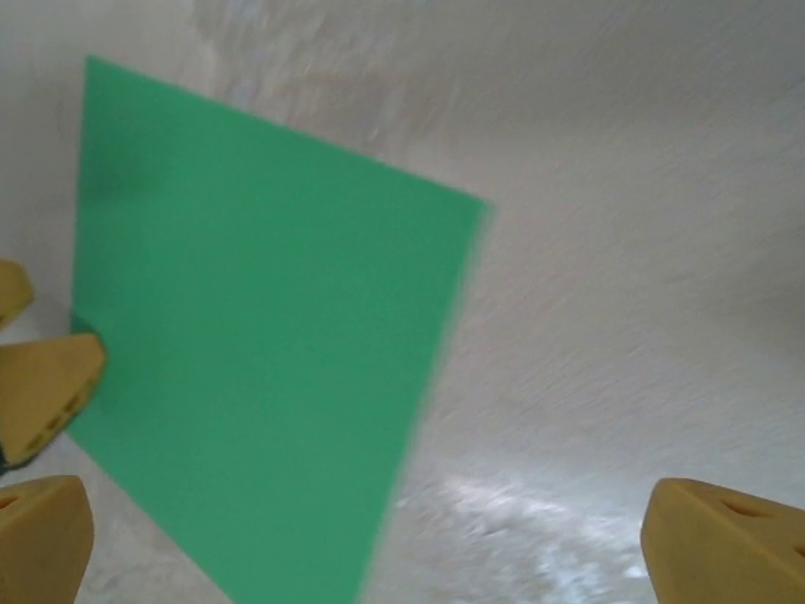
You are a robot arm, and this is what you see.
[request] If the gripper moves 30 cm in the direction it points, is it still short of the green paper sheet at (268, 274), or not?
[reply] No.
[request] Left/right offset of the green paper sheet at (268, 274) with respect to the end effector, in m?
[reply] Left 0.035 m.
